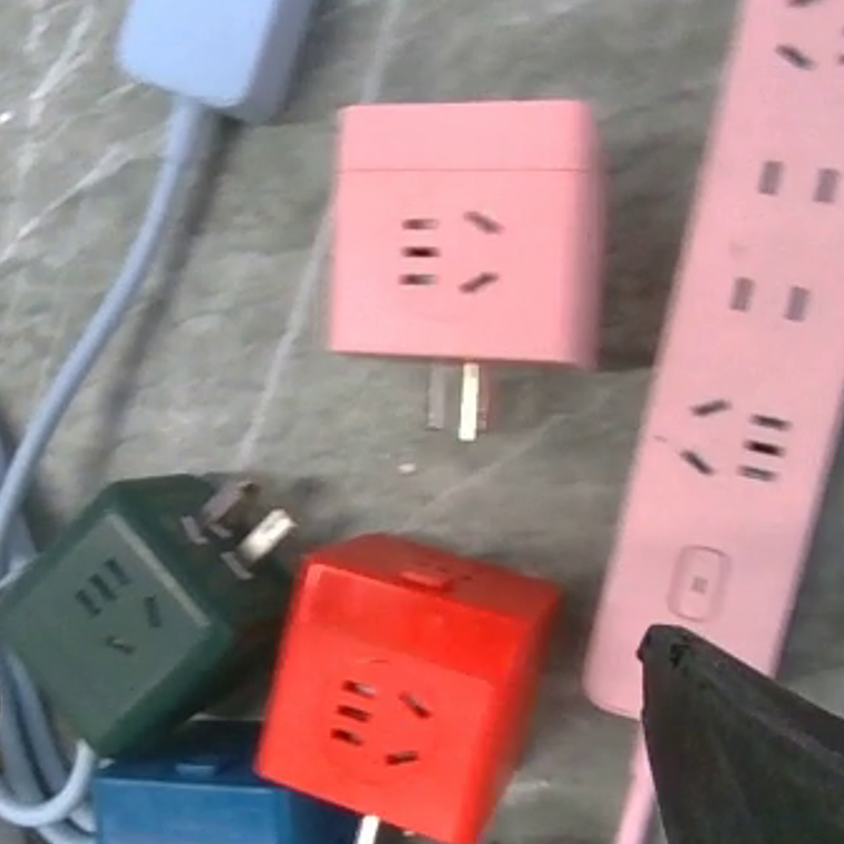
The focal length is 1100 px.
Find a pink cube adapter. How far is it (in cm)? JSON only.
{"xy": [464, 263], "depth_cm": 25.2}
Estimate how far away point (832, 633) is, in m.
0.289
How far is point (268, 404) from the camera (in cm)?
33.3
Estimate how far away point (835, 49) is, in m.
0.253
